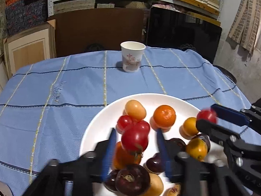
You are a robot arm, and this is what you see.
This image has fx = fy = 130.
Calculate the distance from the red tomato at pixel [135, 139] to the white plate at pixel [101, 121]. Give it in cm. Roughly 12.0 centimeters.
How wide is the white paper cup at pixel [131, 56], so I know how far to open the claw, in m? Roughly 0.061 meters.
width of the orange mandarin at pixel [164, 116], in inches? Roughly 1.7 inches.
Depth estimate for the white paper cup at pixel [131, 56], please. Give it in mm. Roughly 337 millimeters.
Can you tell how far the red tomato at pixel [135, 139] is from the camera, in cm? Roughly 10.3 centimeters.
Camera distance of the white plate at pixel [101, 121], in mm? Roughly 208 millimeters.
